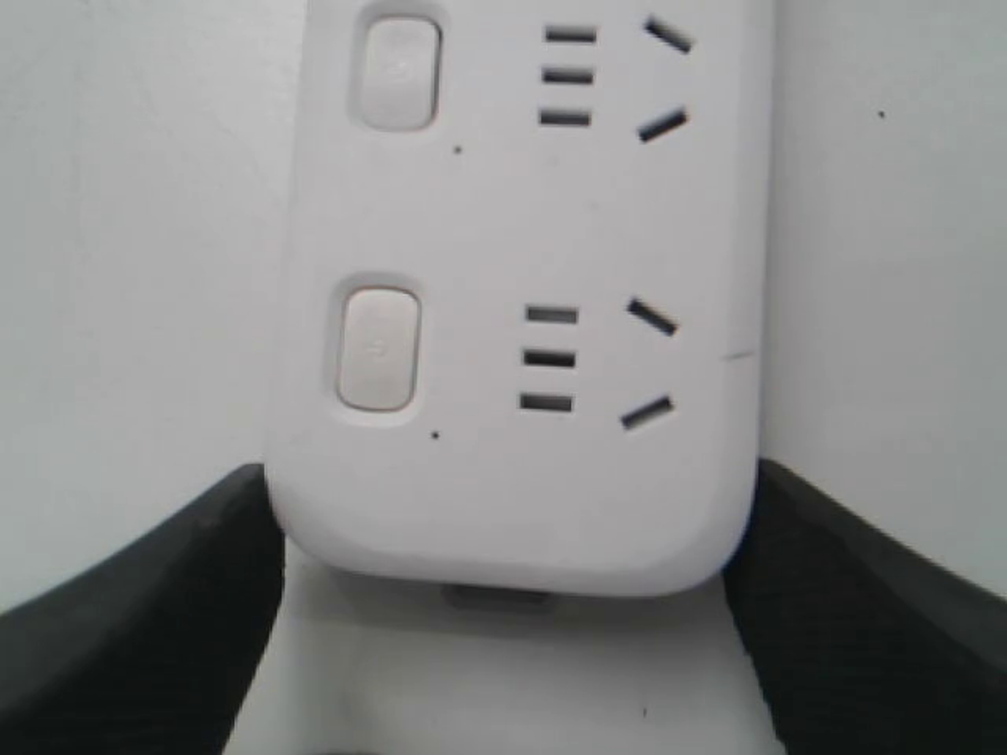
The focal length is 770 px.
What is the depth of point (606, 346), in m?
0.110
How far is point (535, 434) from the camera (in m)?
0.109
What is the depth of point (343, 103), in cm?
11.8
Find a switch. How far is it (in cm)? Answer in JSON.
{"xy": [403, 46], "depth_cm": 11.8}
